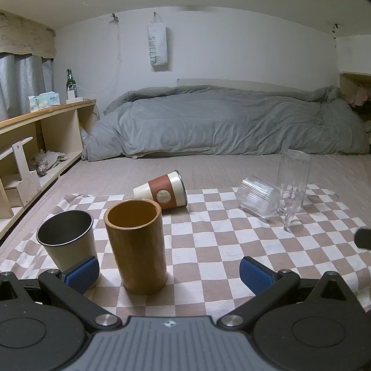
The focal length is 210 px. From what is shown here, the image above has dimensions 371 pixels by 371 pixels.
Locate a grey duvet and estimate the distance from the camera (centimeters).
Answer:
[226,122], 106.2 centimeters

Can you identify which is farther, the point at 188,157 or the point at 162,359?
the point at 188,157

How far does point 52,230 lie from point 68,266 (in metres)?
0.065

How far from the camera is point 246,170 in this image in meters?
0.865

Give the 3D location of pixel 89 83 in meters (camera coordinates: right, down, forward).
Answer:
(-0.620, -0.699, 1.202)

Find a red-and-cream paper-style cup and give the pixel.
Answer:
[163,192]

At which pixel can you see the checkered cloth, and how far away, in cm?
[212, 243], 35.8 cm

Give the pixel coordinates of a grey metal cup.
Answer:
(68, 238)

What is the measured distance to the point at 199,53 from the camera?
1.206 m

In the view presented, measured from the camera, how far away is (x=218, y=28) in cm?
113.6

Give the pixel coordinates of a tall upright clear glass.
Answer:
(293, 178)

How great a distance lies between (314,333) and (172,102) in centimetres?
121.0

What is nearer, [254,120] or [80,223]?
[80,223]

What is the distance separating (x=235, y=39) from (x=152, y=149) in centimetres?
99.0

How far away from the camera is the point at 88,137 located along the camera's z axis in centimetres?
98.6

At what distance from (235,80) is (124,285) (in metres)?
1.398

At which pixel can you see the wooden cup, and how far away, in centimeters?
(137, 245), 22.2 centimeters

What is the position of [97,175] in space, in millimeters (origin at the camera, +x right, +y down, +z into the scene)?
(-350, -47, 810)

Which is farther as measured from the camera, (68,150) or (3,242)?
(68,150)

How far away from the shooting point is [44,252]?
34.9 centimetres

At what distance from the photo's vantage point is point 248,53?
1223 millimetres

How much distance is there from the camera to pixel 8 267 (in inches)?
11.71

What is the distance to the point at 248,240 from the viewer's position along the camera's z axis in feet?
1.181
